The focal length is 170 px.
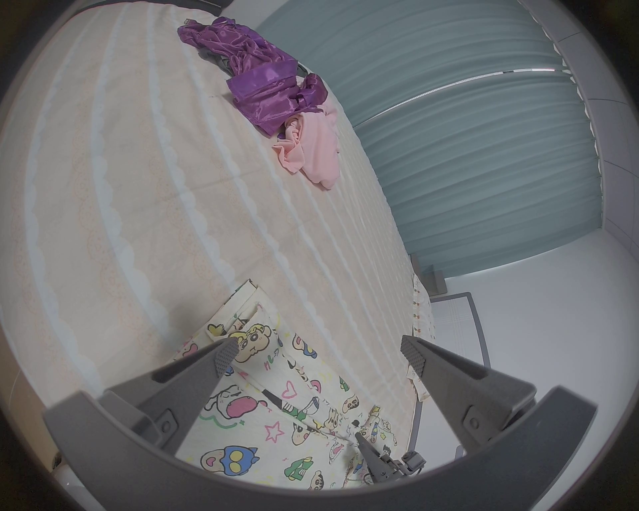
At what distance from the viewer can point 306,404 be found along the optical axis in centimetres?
17.3

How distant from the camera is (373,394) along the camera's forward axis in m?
0.346

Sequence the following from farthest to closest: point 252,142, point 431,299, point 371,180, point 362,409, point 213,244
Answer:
1. point 431,299
2. point 371,180
3. point 362,409
4. point 252,142
5. point 213,244

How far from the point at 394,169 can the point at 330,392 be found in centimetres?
152.2

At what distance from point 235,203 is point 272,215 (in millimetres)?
58

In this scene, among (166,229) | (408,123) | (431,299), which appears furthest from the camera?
(431,299)

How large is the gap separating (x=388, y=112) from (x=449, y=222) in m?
1.048

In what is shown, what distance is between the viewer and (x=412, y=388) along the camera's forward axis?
651 mm

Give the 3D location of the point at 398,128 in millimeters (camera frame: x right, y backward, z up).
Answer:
(624, -1086, 995)

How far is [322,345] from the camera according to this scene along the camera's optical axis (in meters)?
0.254

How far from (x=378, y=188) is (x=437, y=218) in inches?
28.73

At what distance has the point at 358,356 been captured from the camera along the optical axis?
0.332 m

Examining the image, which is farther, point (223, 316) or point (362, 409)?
point (362, 409)

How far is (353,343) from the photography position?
0.325 m

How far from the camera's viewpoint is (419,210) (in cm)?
135.3

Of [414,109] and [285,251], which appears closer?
[285,251]

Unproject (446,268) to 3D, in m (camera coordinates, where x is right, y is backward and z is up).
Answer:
(1.292, -1.490, -0.131)

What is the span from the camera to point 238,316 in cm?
15.3

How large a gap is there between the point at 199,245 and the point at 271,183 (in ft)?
0.497

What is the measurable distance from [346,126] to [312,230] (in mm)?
919

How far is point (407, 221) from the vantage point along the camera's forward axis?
144.6 centimetres

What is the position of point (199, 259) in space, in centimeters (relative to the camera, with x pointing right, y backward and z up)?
(-11.5, -14.7, -0.4)

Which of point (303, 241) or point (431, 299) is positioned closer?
point (303, 241)
